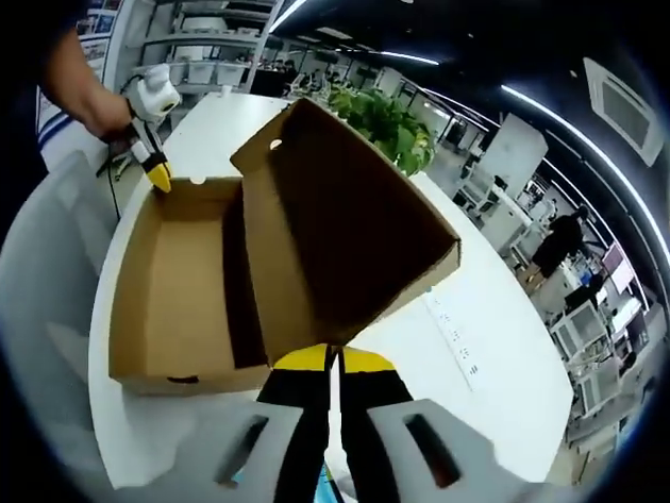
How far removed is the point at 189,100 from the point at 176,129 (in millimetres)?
2468

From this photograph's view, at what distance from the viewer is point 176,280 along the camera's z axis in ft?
0.848

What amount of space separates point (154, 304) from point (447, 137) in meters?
6.603

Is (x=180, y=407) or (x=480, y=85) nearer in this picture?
(x=180, y=407)

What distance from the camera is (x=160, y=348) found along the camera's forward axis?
0.189 metres

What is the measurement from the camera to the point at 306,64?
4726 millimetres

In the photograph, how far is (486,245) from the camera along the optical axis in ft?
2.532

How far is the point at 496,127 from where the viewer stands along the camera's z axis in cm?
382.4

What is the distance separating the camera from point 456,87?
13.143 feet

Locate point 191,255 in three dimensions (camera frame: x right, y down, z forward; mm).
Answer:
(-220, 7, 296)

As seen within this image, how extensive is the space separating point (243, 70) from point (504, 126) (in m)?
5.555

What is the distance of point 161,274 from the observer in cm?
25.1

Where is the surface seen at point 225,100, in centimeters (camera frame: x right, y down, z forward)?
(-67.1, -92.9, 102.9)

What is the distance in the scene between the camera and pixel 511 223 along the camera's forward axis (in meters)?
2.220

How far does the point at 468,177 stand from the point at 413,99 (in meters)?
3.901

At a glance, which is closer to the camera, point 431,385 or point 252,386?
point 252,386

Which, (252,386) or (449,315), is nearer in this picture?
(252,386)

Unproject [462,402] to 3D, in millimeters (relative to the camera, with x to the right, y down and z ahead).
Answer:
(216, 257, 271)

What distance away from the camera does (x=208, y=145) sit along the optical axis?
55.6cm

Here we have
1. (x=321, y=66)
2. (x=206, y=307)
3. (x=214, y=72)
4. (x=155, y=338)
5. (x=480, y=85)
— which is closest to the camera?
(x=155, y=338)

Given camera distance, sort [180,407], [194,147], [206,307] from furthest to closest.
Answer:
[194,147]
[206,307]
[180,407]

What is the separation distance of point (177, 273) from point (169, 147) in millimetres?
489

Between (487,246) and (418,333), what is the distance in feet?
2.142
